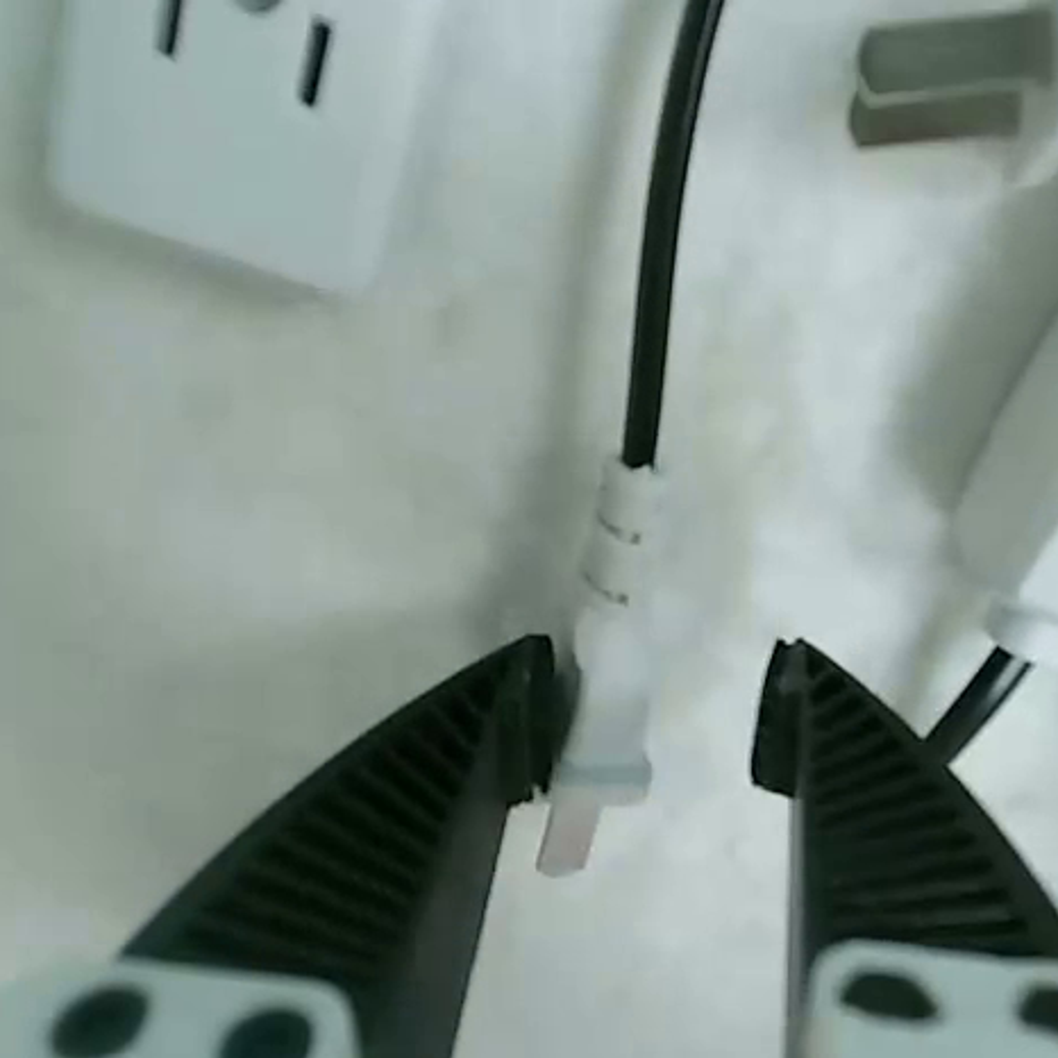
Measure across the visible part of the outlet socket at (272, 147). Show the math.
Physical size ~ 3.5 cm
Endpoints: (48, 147), (407, 147)
Size in the image = 407 - 48 = 359 px
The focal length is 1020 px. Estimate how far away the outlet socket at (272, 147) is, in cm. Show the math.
Distance from the camera = focal length * physical size / size in the image = 1020 * 3.5 / 359 = 9.9 cm
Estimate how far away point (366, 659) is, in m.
0.136
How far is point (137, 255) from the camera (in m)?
0.112
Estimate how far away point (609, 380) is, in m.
0.118
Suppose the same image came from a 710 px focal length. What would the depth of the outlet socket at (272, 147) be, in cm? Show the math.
Distance from the camera = focal length * physical size / size in the image = 710 * 3.5 / 359 = 6.9 cm
